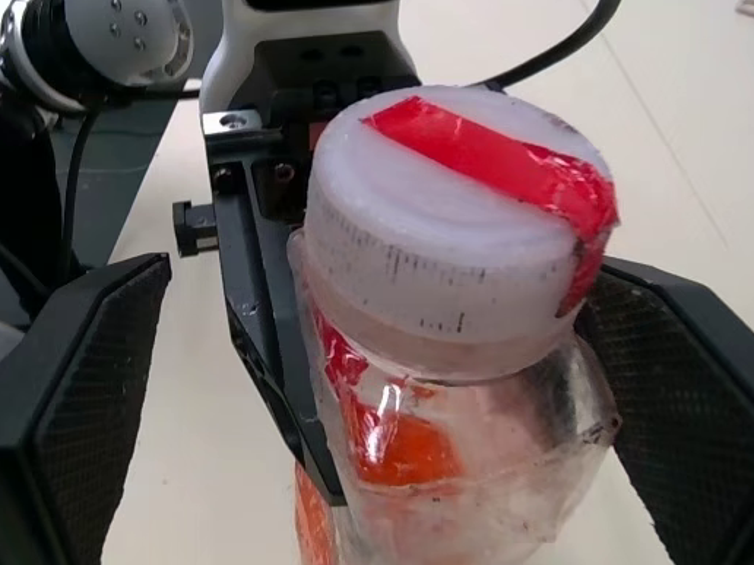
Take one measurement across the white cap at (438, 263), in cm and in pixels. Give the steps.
Real size: about 4.1 cm
Edge pixels: (414, 368), (479, 88)
Apparent size = sqrt((479 - 414)^2 + (368 - 88)^2) = 287 px
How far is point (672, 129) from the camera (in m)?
0.444
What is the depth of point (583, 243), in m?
0.071
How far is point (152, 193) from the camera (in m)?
0.378
